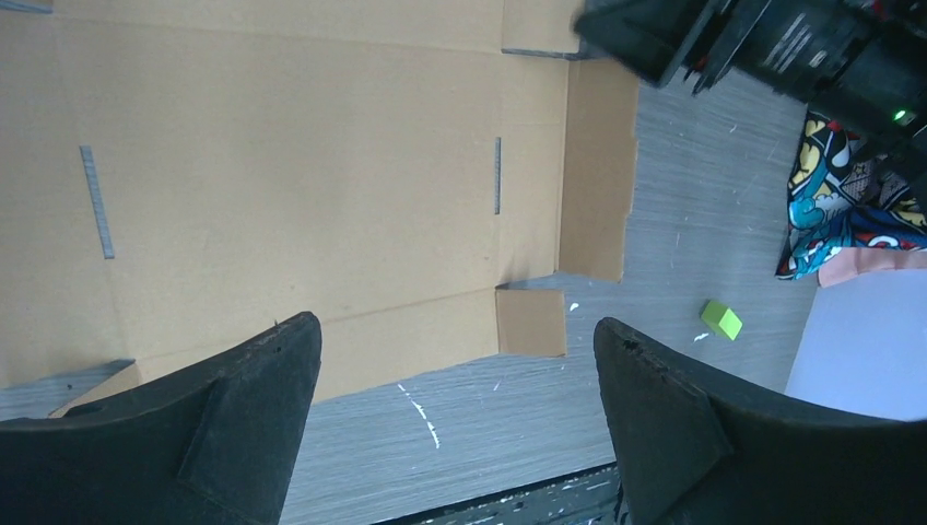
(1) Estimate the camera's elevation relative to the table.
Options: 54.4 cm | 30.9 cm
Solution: 30.9 cm
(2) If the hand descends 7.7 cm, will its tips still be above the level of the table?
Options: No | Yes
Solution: Yes
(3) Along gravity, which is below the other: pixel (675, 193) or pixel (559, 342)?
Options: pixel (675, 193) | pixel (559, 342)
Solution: pixel (675, 193)
